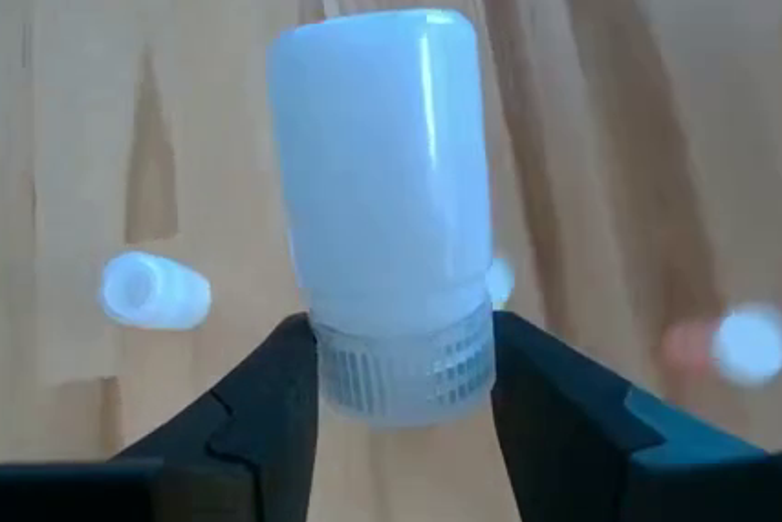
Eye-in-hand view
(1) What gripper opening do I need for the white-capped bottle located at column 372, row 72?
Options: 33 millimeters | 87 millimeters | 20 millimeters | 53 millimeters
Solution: 33 millimeters
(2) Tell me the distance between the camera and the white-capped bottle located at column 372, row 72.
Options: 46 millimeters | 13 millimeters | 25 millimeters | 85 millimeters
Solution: 85 millimeters
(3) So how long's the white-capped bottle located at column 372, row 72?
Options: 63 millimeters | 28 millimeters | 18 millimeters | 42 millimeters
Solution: 63 millimeters
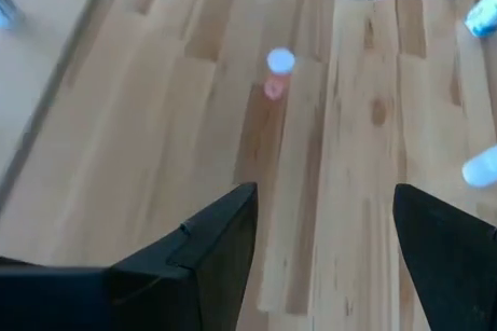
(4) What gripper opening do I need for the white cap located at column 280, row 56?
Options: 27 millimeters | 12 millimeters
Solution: 27 millimeters
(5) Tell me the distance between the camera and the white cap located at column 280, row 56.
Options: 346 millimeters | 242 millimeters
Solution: 346 millimeters
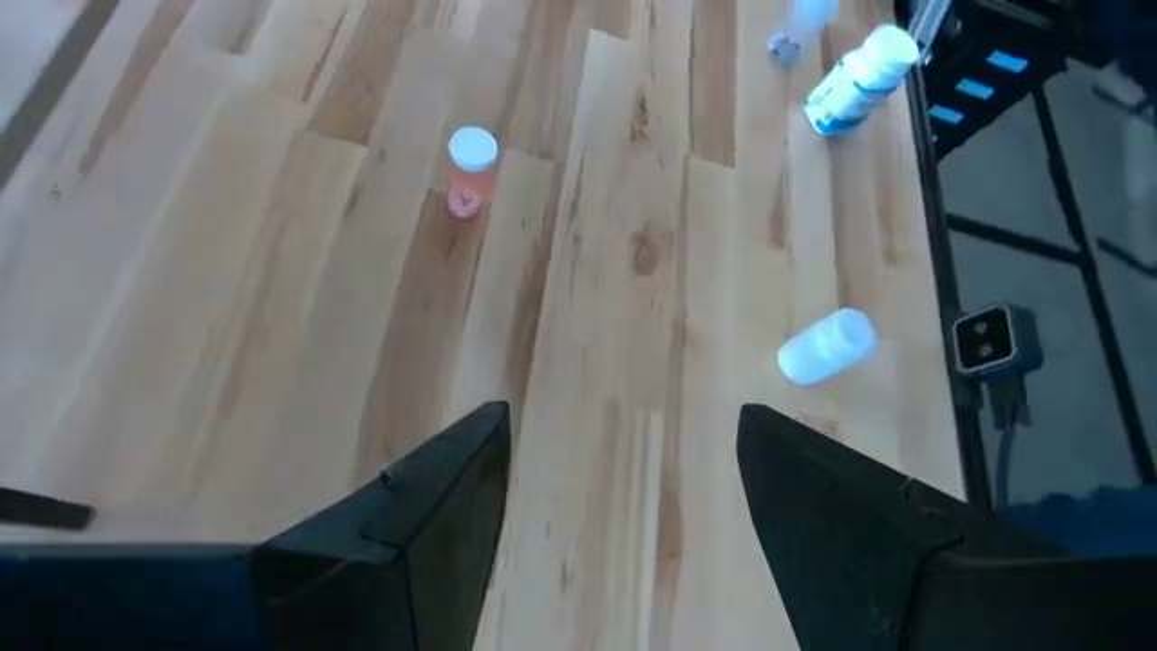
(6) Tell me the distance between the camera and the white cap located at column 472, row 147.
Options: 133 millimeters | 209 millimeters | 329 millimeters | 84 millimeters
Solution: 329 millimeters
